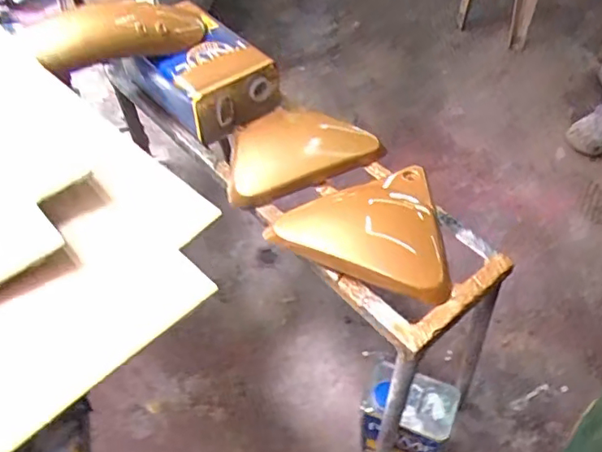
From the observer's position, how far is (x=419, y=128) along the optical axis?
1.73m

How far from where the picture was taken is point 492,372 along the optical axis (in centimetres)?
124.5

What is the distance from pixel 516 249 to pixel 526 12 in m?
1.02

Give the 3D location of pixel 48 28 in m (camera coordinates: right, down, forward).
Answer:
(-0.409, -0.321, 0.927)

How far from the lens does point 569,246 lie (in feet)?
4.79

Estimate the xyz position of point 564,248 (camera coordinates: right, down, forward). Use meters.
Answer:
(0.699, 0.059, 1.459)

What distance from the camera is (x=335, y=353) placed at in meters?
1.29

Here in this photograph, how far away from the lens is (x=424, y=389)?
3.274 feet

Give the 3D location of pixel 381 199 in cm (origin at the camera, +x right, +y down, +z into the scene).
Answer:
(12.4, -4.1, 86.0)

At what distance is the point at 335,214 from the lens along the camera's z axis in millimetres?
835

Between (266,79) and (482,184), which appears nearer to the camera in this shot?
(266,79)

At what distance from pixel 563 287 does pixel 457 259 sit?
289 mm

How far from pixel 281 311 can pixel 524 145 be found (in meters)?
0.91

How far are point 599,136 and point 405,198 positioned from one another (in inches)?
42.29

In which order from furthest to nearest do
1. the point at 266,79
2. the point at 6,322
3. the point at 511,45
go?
the point at 511,45, the point at 266,79, the point at 6,322

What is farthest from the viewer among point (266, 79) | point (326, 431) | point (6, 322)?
point (326, 431)

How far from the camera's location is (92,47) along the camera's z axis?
3.036ft

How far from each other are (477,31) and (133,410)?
5.915ft

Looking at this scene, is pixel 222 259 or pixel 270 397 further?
pixel 222 259

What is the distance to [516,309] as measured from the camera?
4.425 feet

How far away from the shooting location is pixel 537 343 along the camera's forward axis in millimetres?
1290

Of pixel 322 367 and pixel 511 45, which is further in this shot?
pixel 511 45

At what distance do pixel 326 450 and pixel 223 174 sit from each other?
63.9 cm
